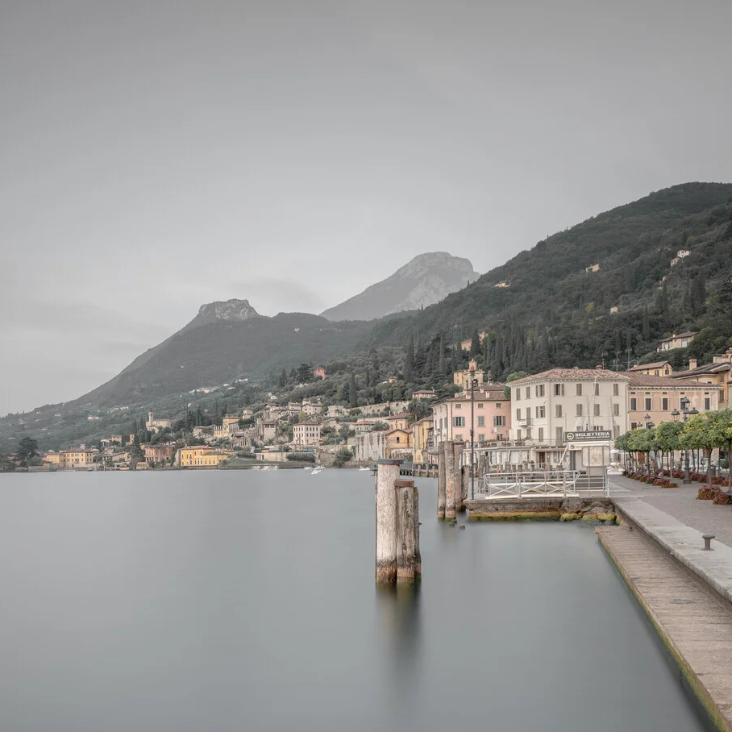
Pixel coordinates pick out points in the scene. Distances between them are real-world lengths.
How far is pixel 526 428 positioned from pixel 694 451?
56.4 ft

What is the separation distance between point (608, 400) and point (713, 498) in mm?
38421

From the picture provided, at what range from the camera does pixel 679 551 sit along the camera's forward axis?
16778 millimetres

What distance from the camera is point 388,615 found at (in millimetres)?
18716

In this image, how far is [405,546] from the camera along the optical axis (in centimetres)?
1926

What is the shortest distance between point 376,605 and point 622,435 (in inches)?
1783

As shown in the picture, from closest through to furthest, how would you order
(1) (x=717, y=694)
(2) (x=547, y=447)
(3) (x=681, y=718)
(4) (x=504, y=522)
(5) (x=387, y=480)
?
(1) (x=717, y=694), (3) (x=681, y=718), (5) (x=387, y=480), (4) (x=504, y=522), (2) (x=547, y=447)

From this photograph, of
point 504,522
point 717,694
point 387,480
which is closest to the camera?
point 717,694

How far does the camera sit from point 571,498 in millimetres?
34405

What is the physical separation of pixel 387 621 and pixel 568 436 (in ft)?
82.0

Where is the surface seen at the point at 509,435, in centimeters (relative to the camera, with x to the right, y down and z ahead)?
(1456, 708, 7939)

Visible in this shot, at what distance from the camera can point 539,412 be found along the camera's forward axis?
2697 inches

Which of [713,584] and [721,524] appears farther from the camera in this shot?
[721,524]

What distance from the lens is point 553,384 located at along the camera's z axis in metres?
67.2

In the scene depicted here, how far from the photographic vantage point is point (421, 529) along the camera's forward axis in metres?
36.4

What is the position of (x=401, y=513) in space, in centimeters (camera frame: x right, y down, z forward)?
(83, 346, 1827)

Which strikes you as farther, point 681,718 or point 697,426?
point 697,426

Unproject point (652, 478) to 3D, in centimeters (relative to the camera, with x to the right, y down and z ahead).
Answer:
(1615, 633, 4396)

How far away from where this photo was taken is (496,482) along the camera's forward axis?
163ft

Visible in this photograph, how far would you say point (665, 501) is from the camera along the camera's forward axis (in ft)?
103

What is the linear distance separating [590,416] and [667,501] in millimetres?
36299

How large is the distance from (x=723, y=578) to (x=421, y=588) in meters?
9.30

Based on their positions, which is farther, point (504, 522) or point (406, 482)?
point (504, 522)
